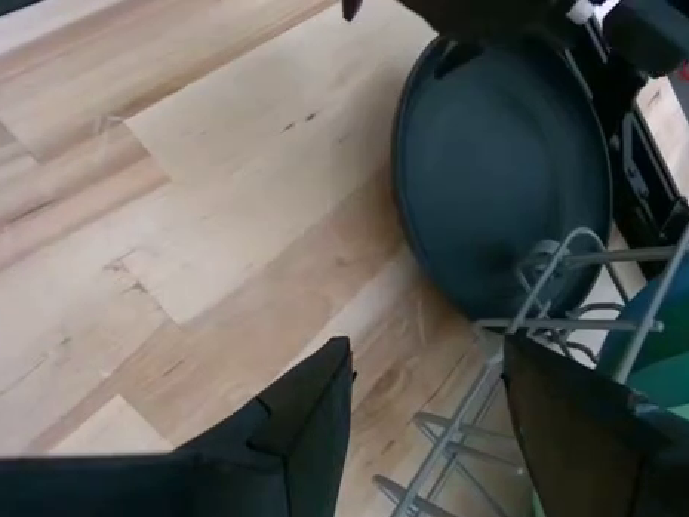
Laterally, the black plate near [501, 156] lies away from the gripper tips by 0.07 metres right.
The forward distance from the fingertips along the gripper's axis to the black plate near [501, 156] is 0.23 metres.
